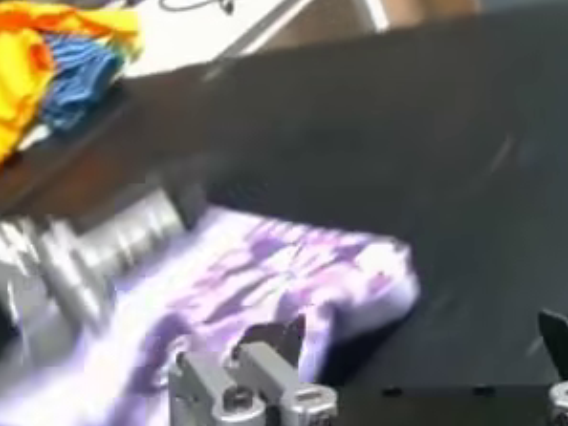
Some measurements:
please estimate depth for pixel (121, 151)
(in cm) Its depth is about 76.5 cm.
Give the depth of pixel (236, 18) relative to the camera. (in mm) Close to 1043 mm.
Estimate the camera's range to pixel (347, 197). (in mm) Approximately 462 mm.
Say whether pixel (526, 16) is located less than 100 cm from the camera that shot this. Yep
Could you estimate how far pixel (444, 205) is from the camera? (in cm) 39.9 cm, roughly.
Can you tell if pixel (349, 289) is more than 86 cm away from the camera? Nope
